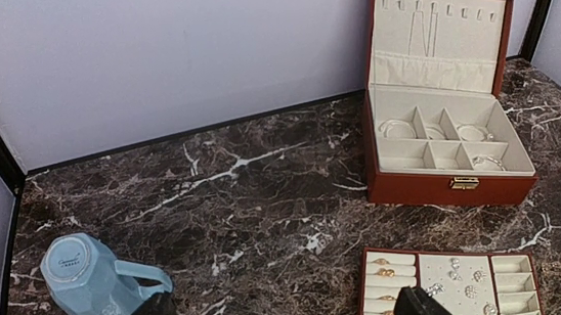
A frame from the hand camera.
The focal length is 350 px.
Suppose the blue cup at (85, 281) gets nudged to the right in the picture; would it end up more centred?

yes

A puck slides from the blue cup at (85, 281) horizontally toward the left border of the image. Will it go over the image's central vertical line?

no

